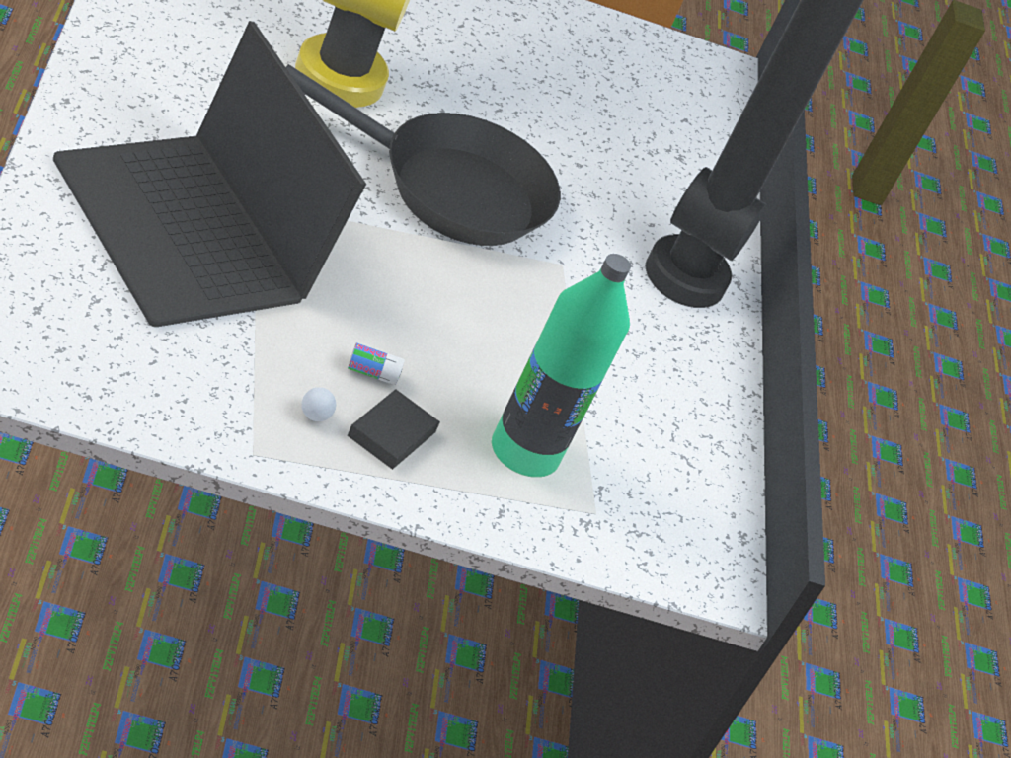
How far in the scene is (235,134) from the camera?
265.6cm

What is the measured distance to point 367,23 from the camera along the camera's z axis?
2821 millimetres

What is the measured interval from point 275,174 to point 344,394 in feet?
0.987

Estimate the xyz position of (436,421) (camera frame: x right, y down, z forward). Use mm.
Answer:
(-81, 50, 2485)

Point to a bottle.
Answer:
(564,371)

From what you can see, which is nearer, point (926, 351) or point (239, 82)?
point (239, 82)

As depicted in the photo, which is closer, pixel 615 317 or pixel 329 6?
pixel 615 317

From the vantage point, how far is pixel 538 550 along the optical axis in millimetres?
2424

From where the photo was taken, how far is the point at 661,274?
2.814 m

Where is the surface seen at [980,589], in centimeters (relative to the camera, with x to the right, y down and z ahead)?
(84.4, 37.4, 375.6)

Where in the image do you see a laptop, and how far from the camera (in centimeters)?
(222, 198), 265.1 centimeters

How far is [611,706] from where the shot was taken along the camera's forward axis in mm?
3026

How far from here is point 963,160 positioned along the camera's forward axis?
474.6cm

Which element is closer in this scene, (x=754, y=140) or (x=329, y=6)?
(x=754, y=140)

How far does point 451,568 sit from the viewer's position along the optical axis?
3375mm

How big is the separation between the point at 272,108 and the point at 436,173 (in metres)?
0.325

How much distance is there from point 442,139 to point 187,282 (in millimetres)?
513

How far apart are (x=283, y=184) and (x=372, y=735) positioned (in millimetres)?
919

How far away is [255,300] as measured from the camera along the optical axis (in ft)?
8.338
